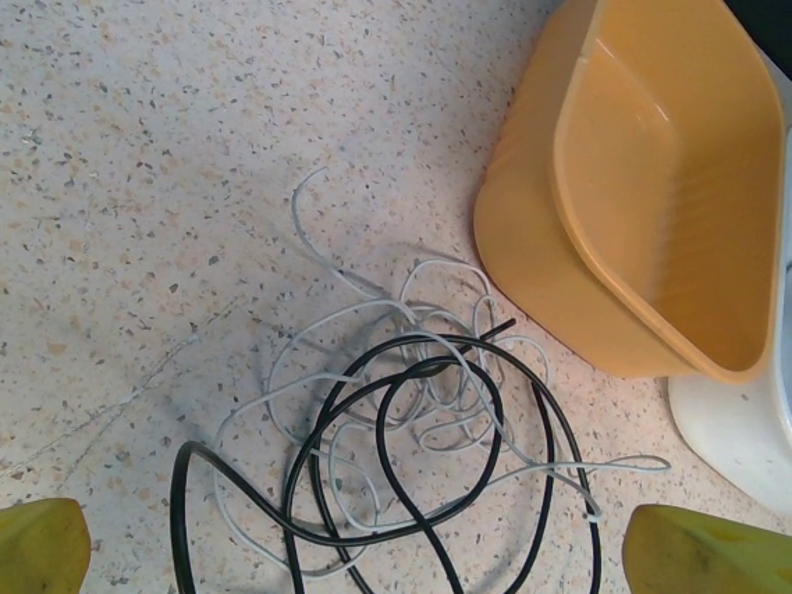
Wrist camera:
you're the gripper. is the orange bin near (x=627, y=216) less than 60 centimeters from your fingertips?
Yes.
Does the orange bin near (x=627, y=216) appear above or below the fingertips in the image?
Above.
